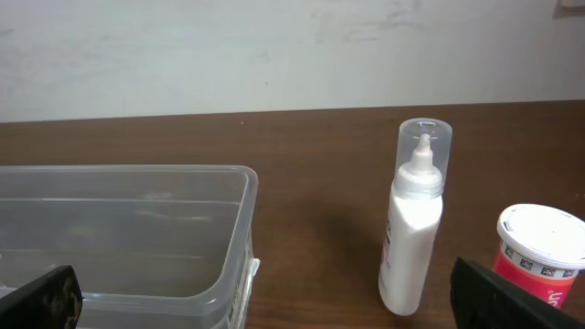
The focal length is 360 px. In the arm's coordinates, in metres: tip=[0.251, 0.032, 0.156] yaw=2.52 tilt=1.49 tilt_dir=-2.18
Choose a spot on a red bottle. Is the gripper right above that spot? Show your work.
Red bottle: pixel (550, 254)
Where the gripper would land: below the picture
Gap right in the picture ≈ 0.142 m
Gap up in the picture ≈ 0.063 m
Picture right, in the arm's axes = (cos(yaw), sin(yaw)) = (cos(2.52), sin(2.52)) = (-0.813, 0.582)
Picture up, in the arm's axes = (-sin(yaw), cos(yaw)) = (-0.582, -0.813)
Move = gap right × picture right + gap up × picture up = 0.142 × (-0.813, 0.582) + 0.063 × (-0.582, -0.813) = (-0.152, 0.031) m
Goal = tip + move = (0.251, 0.032) + (-0.152, 0.031) = (0.099, 0.063) m
Distance to move = √((-0.152)² + 0.031²) = 0.155 m
Lined up (within 0.02 m)? 0.155 ≥ 0.02, so no
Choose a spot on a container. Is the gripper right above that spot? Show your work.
Container: pixel (78, 231)
Where the gripper would land: below the picture
Gap right in the picture ≈ -0.178 m
Gap up in the picture ≈ 0.189 m
Picture right, in the arm's axes = (cos(yaw), sin(yaw)) = (cos(2.52), sin(2.52)) = (-0.813, 0.582)
Picture up, in the arm's axes = (-sin(yaw), cos(yaw)) = (-0.582, -0.813)
Move = gap right × picture right + gap up × picture up = -0.178 × (-0.813, 0.582) + 0.189 × (-0.582, -0.813) = (0.035, -0.257) m
Goal = tip + move = (0.251, 0.032) + (0.035, -0.257) = (0.286, -0.225) m
Distance to move = √(0.035² + (-0.257)²) = 0.259 m
Lined up (within 0.02 m)? 0.259 ≥ 0.02, so no
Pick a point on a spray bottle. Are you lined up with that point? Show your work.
Spray bottle: pixel (413, 222)
Where the gripper would land: below the picture
Gap right in the picture ≈ 0.093 m
Gap up in the picture ≈ 0.107 m
Picture right, in the arm's axes = (cos(yaw), sin(yaw)) = (cos(2.52), sin(2.52)) = (-0.813, 0.582)
Picture up, in the arm's axes = (-sin(yaw), cos(yaw)) = (-0.582, -0.813)
Move = gap right × picture right + gap up × picture up = 0.093 × (-0.813, 0.582) + 0.107 × (-0.582, -0.813) = (-0.138, -0.033) m
Goal = tip + move = (0.251, 0.032) + (-0.138, -0.033) = (0.113, -0.001) m
Distance to move = √((-0.138)² + (-0.033)²) = 0.142 m
Lined up (within 0.02 m)? 0.142 ≥ 0.02, so no
